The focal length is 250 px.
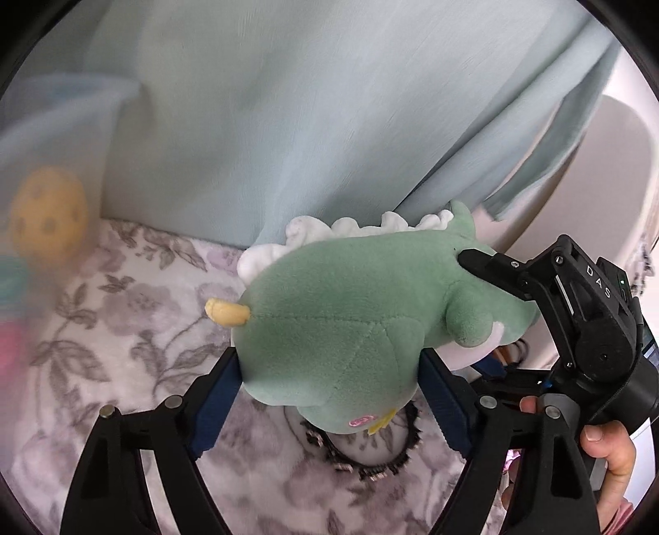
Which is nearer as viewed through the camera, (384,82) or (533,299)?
(533,299)

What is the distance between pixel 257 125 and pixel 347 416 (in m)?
0.19

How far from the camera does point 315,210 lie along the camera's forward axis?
0.710ft

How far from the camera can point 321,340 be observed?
9.9 cm

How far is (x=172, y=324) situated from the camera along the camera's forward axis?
17.3 centimetres

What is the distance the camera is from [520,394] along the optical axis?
148 mm

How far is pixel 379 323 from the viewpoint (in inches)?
3.95

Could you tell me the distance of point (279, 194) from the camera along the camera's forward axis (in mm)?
210

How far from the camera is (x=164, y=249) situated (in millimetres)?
211

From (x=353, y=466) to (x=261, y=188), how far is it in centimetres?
24.4

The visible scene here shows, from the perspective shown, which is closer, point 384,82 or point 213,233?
point 384,82

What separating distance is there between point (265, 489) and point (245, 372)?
3.95 inches

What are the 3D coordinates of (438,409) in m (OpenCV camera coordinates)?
(0.043, 0.050, 0.080)

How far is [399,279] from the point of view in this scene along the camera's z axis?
10.9cm

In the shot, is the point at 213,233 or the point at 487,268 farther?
the point at 213,233

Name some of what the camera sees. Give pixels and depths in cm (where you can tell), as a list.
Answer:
- green plush dinosaur (350, 305): 10.1 cm
- dark spiky ring (371, 461)
- blurred yellow perforated ball (50, 214)
- floral cloth (124, 329): 14.4 cm
- pale blue curtain (309, 103): 15.0 cm

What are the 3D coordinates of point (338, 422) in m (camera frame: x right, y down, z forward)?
(0.006, 0.067, 0.103)

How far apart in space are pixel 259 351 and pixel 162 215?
0.17 metres
